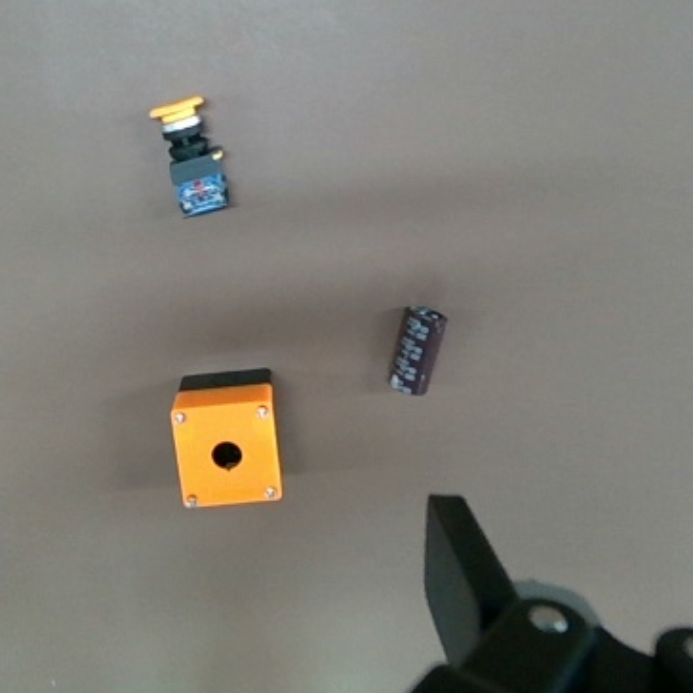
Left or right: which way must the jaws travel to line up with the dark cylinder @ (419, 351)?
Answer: Confirmed: right.
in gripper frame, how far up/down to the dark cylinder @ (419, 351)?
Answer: The up/down move of the end effector in its own frame that lines it up with the dark cylinder @ (419, 351) is 62 mm down.
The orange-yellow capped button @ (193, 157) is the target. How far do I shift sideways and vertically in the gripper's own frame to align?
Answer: It's 36 mm left and 79 mm up in the gripper's frame.
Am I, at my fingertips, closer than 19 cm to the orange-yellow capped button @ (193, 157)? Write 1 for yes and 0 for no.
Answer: 0
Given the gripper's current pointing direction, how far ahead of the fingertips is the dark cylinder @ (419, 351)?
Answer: Still 373 mm.
